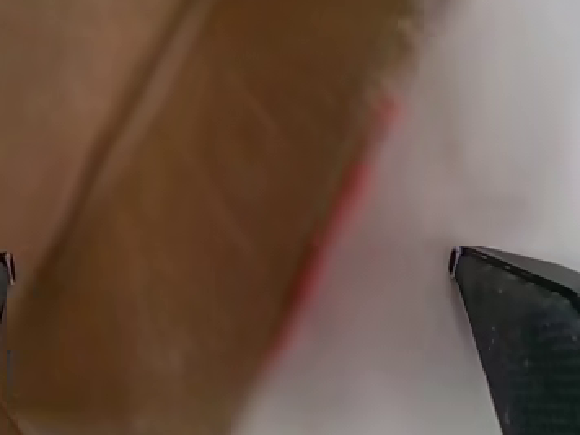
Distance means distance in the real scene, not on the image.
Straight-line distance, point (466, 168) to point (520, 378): 4 cm.
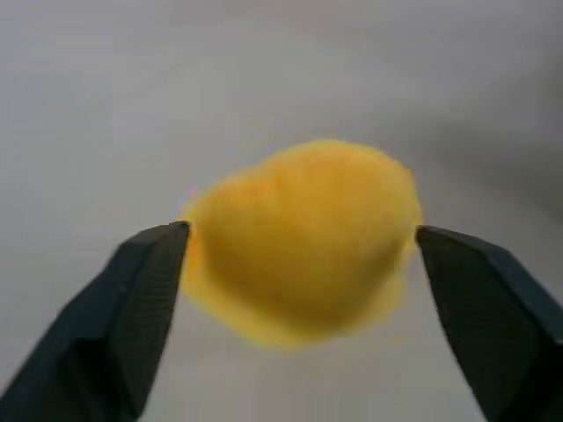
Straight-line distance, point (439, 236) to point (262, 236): 5 cm.
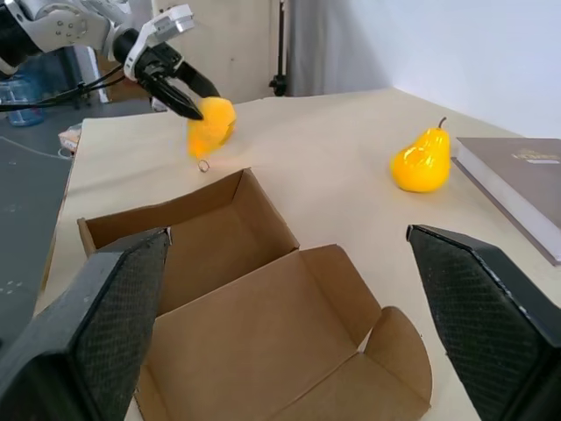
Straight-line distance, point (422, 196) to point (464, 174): 10 cm.
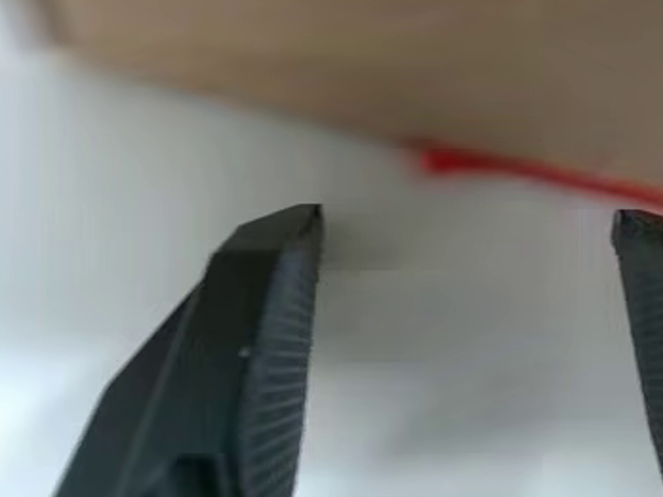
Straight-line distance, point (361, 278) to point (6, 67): 6 cm.
